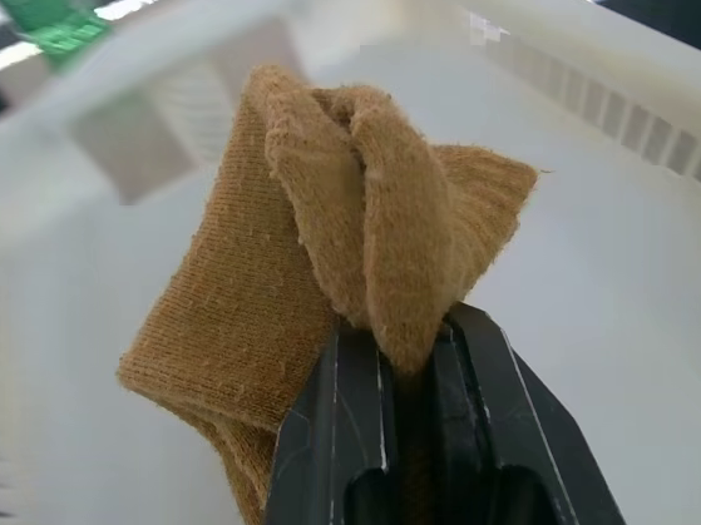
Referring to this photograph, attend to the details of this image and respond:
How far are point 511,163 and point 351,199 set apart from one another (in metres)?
0.041

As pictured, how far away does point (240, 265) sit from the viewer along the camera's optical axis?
96 millimetres

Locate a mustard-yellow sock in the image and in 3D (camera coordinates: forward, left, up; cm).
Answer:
(334, 266), at (7.8, 0.3, -0.1)

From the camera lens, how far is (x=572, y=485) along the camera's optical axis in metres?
0.056

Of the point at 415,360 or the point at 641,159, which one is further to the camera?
the point at 641,159

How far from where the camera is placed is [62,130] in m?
0.230

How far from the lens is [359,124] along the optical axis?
0.258 feet

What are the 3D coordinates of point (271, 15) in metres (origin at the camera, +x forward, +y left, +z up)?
(0.255, 0.041, 0.128)

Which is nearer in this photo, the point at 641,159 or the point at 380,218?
the point at 380,218

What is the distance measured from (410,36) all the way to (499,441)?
261mm

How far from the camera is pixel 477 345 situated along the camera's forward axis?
6.8 cm

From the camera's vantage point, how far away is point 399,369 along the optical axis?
71 mm

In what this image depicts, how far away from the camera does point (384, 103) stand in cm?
8.2

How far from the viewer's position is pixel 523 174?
0.102m

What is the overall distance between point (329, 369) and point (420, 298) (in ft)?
0.054

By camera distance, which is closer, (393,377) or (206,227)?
(393,377)

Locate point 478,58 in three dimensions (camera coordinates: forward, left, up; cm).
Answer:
(24.8, -6.5, 10.3)
